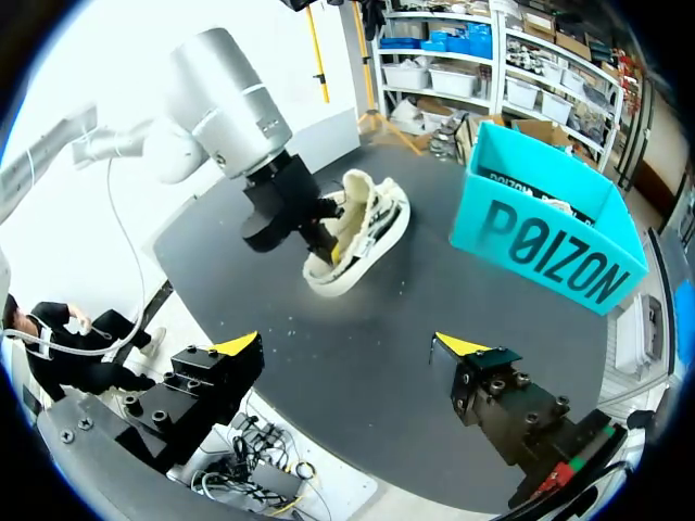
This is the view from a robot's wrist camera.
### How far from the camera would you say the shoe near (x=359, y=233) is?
About 0.324 metres.

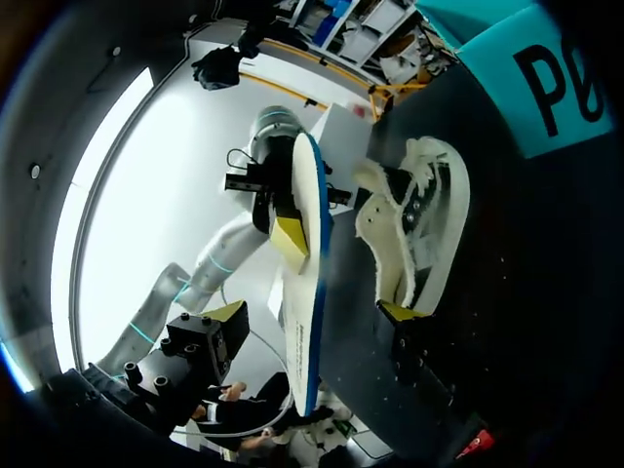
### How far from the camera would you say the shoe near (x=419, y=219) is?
About 0.192 metres.

